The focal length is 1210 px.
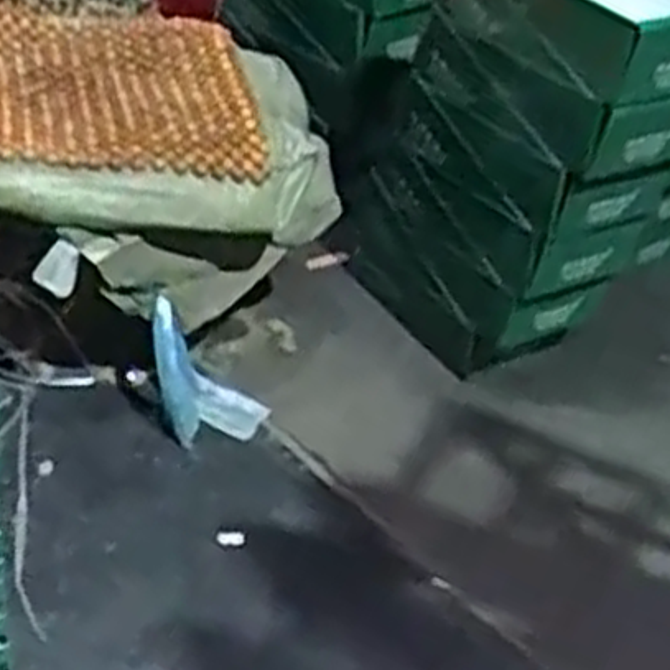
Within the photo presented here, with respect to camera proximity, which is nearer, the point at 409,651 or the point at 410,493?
the point at 409,651

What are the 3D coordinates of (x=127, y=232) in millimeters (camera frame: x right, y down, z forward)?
(-263, -129, 1530)

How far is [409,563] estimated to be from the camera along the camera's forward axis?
1.609m

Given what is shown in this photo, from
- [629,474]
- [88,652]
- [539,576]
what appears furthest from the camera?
[629,474]

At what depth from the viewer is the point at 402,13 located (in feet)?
5.822

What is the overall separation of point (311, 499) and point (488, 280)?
44.2cm

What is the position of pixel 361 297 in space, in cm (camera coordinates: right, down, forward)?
(4.1, -6.1, 199.1)

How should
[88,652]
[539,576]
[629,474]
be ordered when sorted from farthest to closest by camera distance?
[629,474], [539,576], [88,652]

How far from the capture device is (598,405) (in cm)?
186.9

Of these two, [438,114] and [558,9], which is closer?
[558,9]

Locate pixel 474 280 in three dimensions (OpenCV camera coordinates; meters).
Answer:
(0.210, -0.081, 1.870)

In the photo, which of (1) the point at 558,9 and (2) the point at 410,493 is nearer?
(1) the point at 558,9

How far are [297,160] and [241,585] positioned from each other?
567 mm

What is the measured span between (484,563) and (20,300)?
79.5cm

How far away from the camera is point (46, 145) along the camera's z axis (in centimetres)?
152.3

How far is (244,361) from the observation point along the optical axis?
1928 millimetres

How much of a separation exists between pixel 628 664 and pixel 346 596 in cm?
35.1

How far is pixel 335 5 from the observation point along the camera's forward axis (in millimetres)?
1894

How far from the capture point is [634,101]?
151.8 cm

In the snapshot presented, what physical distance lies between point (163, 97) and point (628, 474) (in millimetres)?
849

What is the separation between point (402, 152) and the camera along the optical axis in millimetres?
1860

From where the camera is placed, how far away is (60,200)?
1495 mm

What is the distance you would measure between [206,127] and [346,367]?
1.630 ft
